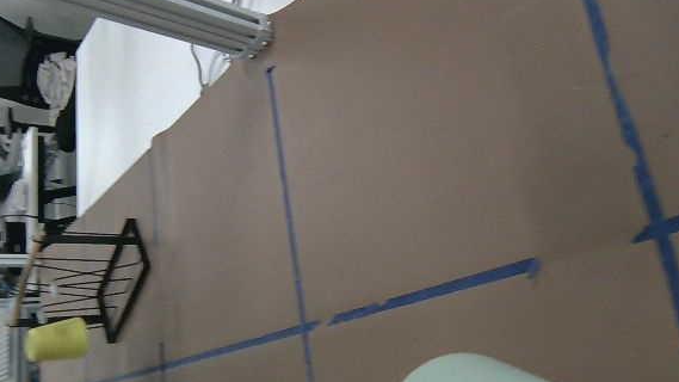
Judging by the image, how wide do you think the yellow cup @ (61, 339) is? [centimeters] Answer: 6.5 centimetres
